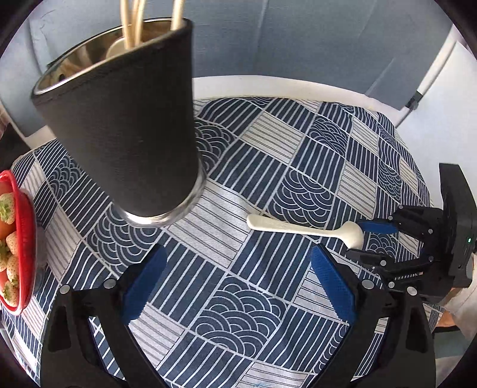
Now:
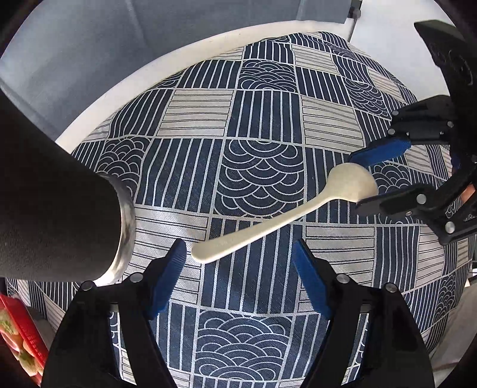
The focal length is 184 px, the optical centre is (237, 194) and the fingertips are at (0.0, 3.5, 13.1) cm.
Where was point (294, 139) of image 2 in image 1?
[331, 188]
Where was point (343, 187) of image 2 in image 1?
[346, 235]
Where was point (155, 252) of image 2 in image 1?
[212, 218]
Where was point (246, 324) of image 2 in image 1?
[255, 298]
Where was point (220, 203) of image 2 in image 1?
[272, 206]
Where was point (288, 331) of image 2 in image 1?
[281, 315]
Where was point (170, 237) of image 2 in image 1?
[228, 213]
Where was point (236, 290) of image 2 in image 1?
[262, 268]
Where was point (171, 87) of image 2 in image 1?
[260, 107]
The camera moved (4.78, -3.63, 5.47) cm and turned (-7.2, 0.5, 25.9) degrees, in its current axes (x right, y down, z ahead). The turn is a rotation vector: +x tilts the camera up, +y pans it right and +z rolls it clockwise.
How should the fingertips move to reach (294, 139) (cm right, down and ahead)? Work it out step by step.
Same point in image 1: (331, 188)
Lens distortion: too large to triangulate
Depth: about 16.5 cm
Right of the camera: about 5.5 cm
Down from the camera: about -5.2 cm
From the fingertips = (right, down, depth) - fingertips = (5.5, -5.2, 16.5) - (0.0, 3.5, 13.1) = (5.5, -8.7, 3.4) cm
Is that point where the fingertips would close? no
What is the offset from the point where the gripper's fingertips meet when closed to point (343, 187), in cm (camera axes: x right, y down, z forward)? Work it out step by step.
Same point in image 1: (346, 235)
Lens distortion: too large to triangulate
Depth: about 11.3 cm
Right of the camera: about 7.4 cm
Down from the camera: about -0.5 cm
From the fingertips = (right, down, depth) - fingertips = (7.4, -0.5, 11.3) - (0.0, 3.5, 13.1) = (7.4, -4.0, -1.8) cm
Is that point where the fingertips would close? no
